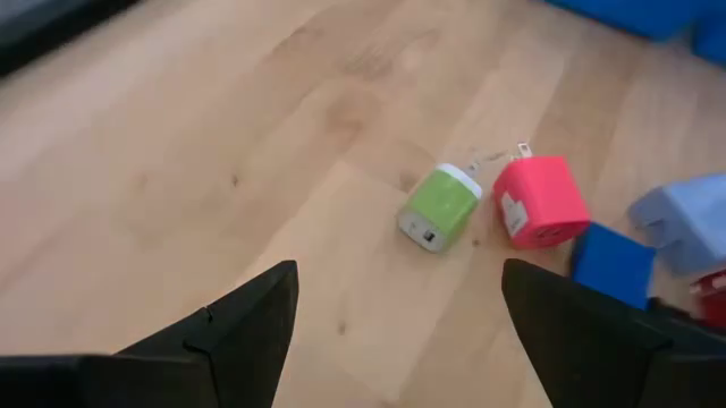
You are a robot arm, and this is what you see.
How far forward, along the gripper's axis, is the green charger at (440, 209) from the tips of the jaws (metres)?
0.068 m

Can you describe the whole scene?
The view looks down at a light wooden surface, with two black gripper fingers reaching in from the bottom edge. A green and white charger and a pinkish-red charger lie near each other, with blue, light blue and dark red objects toward the right. More blue items are in the top right corner, and something dark is in the top left corner.

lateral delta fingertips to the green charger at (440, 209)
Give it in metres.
Right: 0.025 m

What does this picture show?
A robot gripper's two dark fingers are open above a wooden surface with several small colorful objects on it, including plug-in chargers.

